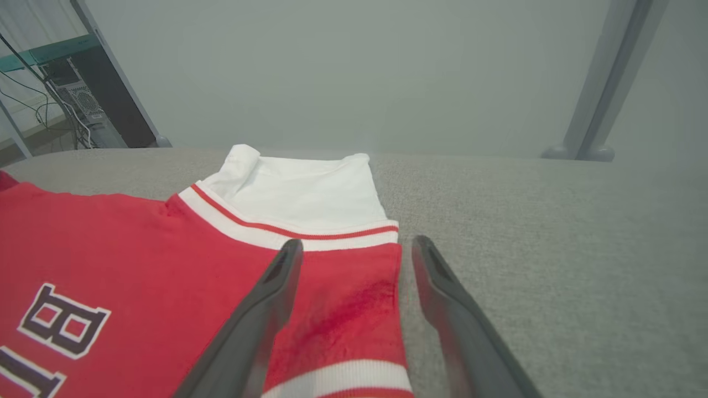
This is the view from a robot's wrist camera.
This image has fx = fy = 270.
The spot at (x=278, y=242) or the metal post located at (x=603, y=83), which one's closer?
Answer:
The spot at (x=278, y=242).
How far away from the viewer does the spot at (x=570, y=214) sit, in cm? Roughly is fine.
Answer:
17 centimeters.
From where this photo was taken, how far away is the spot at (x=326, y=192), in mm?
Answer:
203 millimeters.
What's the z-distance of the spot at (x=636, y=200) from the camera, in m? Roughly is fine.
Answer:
0.17 meters.
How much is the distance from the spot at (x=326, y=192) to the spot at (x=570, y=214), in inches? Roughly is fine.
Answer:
6 inches.
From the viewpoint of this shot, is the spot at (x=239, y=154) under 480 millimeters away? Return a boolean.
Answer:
True
